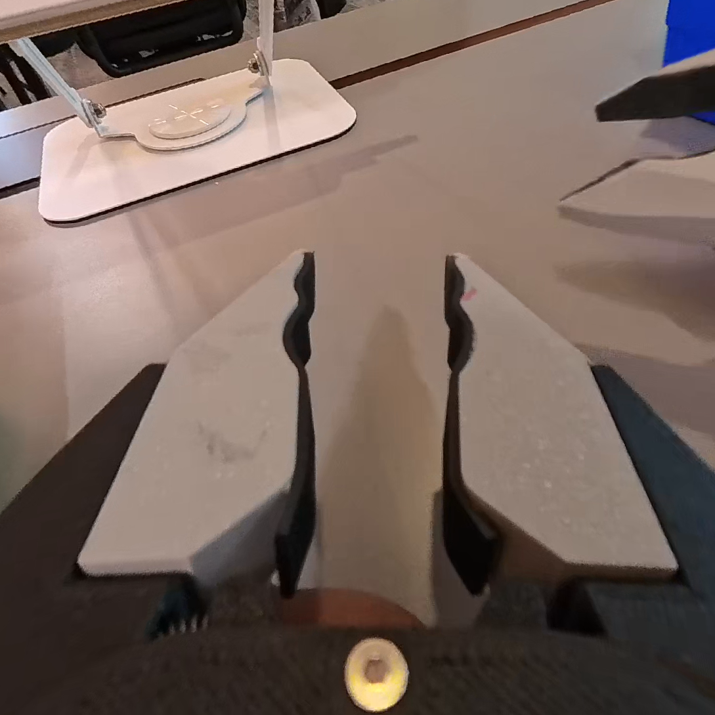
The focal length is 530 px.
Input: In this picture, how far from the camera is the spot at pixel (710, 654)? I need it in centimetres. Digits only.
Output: 6
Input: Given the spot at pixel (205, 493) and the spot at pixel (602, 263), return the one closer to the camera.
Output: spot at pixel (205, 493)
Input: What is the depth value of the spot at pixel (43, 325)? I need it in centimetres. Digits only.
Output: 28
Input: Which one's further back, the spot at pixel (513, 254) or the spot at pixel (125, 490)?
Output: spot at pixel (513, 254)
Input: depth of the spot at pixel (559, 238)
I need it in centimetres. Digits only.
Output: 26
